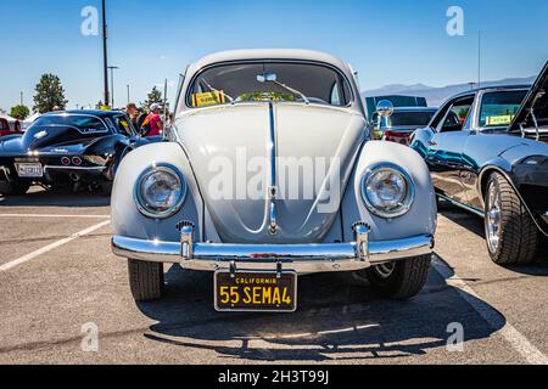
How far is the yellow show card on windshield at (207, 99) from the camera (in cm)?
424.6
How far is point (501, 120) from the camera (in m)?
5.332
